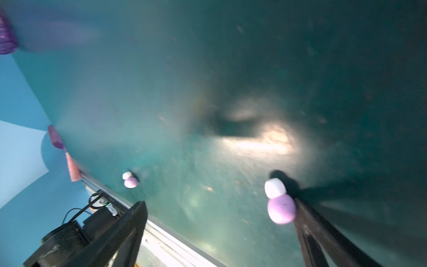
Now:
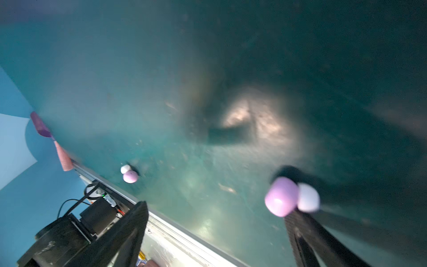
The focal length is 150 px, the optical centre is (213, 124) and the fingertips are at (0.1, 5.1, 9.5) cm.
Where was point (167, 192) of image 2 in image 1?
[162, 197]
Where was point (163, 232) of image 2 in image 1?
[158, 241]
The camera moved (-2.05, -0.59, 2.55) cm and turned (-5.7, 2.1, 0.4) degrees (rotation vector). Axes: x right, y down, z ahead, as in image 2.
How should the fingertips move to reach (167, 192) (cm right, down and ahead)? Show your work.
Match in image 1: (162, 197)
Lens distortion: small
Corrected for the turn = (162, 197) rotated by (5.7, -2.1, -0.4) degrees = (159, 180)
Disparity in y = 180 - 192 = -12 px
Pixels from centre = 180 - 124 = 56 px
Depth = (focal length * move down - pixels from centre * move ahead) / disparity = (150 * (-0.59) - 56 * 2.55) / (-12) = (-88.5 - 142.8) / (-12) = -231.3 / (-12) = 19.3 cm
Right of the camera ≈ -6.0 cm
Down from the camera ≈ 8.2 cm
From the fingertips = (right, down, depth) - fingertips = (-6.0, 8.2, 19.3) - (0.1, 5.1, 9.5) = (-6.1, 3.1, 9.8) cm
If I closed now, would that point be between the fingertips? no
